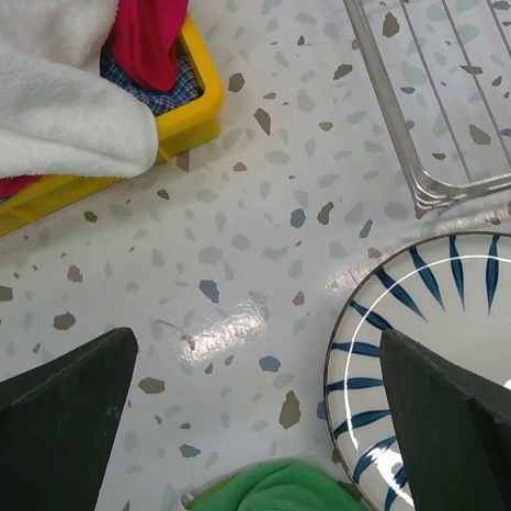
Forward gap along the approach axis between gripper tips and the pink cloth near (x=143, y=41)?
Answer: Counting only the direction the gripper points, the pink cloth near (x=143, y=41) is ahead of the jaw tips by 25.5 centimetres.
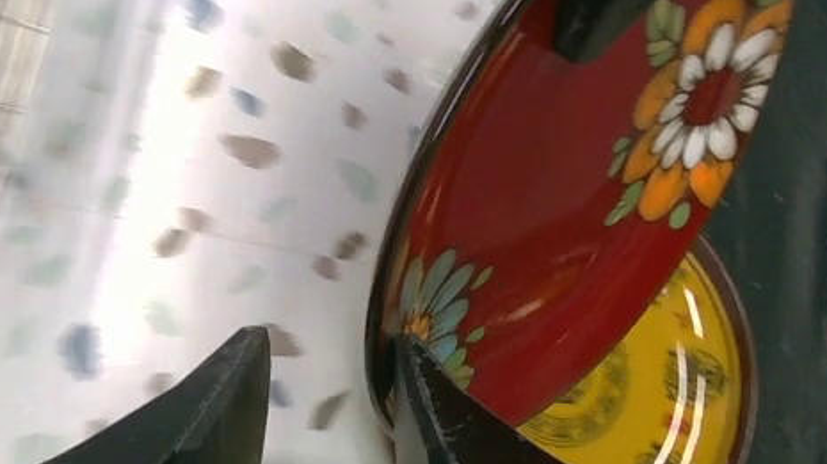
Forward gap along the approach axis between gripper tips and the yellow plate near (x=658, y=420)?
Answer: Counting only the direction the gripper points, the yellow plate is ahead of the jaw tips by 4.0 centimetres.
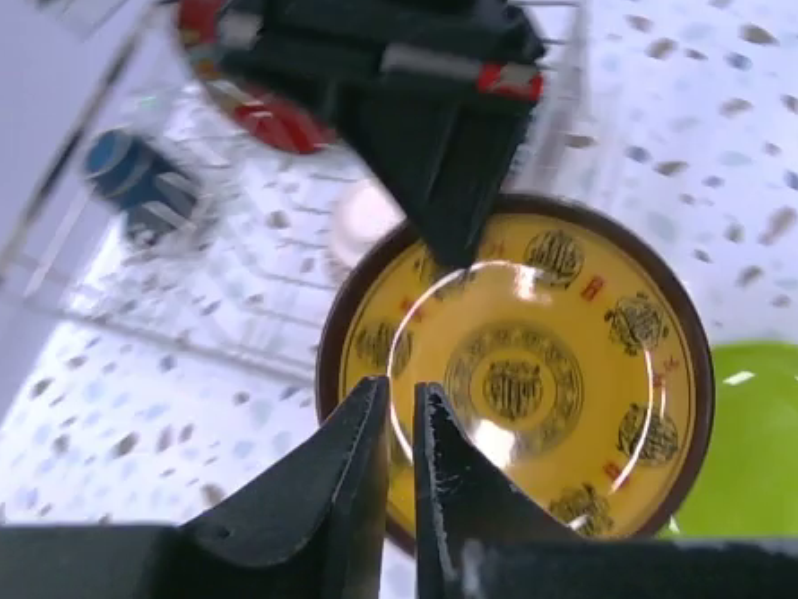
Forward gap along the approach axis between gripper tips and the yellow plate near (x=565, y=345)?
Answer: Counting only the direction the gripper points, the yellow plate is ahead of the jaw tips by 8.4 centimetres.
